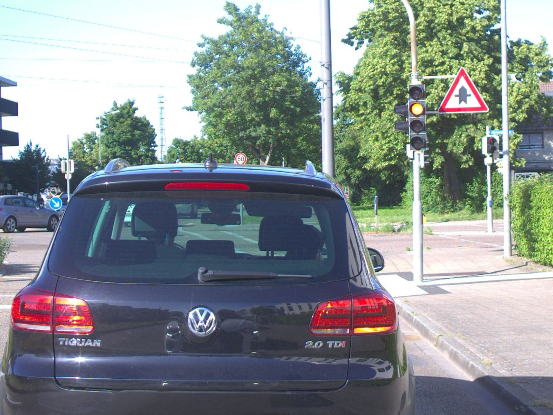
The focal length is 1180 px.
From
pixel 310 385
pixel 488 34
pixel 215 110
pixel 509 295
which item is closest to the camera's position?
pixel 310 385

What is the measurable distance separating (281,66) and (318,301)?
207ft

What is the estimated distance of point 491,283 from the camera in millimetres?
18820

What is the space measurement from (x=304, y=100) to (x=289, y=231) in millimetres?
62757

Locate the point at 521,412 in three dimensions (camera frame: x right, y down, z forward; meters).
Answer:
(1.72, 1.43, 8.33)

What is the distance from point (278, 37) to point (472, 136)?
1975 centimetres

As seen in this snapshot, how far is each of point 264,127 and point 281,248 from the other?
6310 cm

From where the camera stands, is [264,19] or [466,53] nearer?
[466,53]

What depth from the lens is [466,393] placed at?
9.31 m

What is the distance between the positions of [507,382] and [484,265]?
1355cm

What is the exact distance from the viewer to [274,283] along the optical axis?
185 inches

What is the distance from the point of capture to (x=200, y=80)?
70.5 m

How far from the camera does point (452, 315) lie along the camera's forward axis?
45.6ft

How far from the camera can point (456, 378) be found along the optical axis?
33.4 feet

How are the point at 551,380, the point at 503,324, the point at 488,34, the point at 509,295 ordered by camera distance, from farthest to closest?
the point at 488,34
the point at 509,295
the point at 503,324
the point at 551,380

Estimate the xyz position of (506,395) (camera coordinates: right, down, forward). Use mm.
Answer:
(1733, 1403, 8920)

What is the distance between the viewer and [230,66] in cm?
6826

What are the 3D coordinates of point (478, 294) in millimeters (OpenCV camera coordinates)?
(2922, 1243, 17101)

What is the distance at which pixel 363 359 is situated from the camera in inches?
191

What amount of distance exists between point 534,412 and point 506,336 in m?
4.03

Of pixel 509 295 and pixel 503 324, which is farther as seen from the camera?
pixel 509 295

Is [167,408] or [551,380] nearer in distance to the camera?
[167,408]

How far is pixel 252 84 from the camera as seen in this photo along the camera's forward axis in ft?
218
